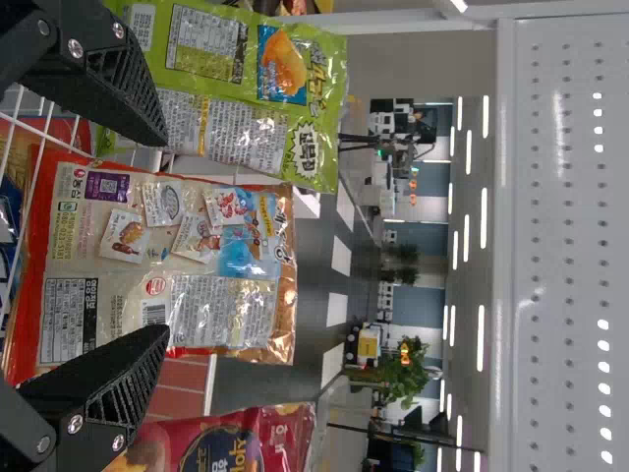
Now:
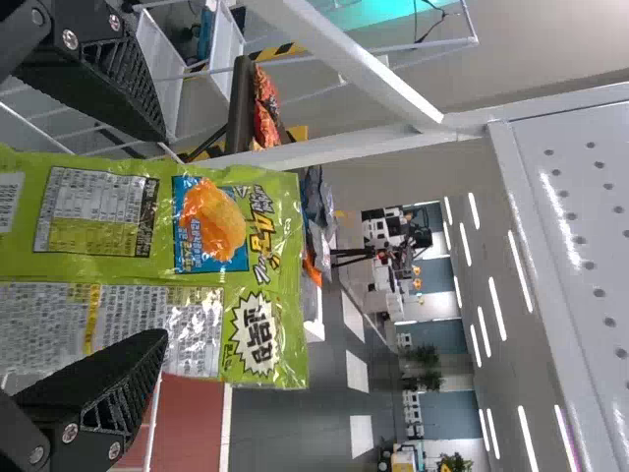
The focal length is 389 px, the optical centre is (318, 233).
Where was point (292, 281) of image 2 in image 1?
[333, 120]
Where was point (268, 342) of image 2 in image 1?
[313, 159]
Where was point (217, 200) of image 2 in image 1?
[288, 48]
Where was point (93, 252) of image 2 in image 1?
[204, 74]
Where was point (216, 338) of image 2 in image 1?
[281, 148]
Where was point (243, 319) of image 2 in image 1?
[299, 139]
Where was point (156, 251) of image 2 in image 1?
[245, 80]
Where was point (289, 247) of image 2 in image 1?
[334, 94]
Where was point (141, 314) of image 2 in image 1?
[234, 122]
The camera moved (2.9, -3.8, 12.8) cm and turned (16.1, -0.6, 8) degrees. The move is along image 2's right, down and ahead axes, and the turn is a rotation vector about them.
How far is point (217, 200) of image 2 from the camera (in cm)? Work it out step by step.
In image 1: (288, 48)
Lens distortion: small
Corrected for the turn = (288, 48) rotated by (-16.1, 0.6, -8) degrees = (278, 174)
Shift in x = 278 − 217 = 61 px
Pixels from centre = 278 − 318 = -40 px
Depth = (focal length × move right − pixels from centre × move ahead) / shift = (389 × 2.9 − (-40) × 12.8) / 61 = (1128.1 − (-512)) / 61 = 1640.1 / 61 = 26.9 cm
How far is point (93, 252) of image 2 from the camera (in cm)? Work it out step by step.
In image 1: (204, 74)
Lens distortion: small
Corrected for the turn = (204, 74) rotated by (-16.1, 0.6, -8) degrees = (203, 207)
Shift in x = 203 − 93 = 110 px
Pixels from centre = 203 − 318 = -115 px
Depth = (focal length × move right − pixels from centre × move ahead) / shift = (389 × 2.9 − (-115) × 12.8) / 110 = (1128.1 − (-1472)) / 110 = 2600.1 / 110 = 23.6 cm
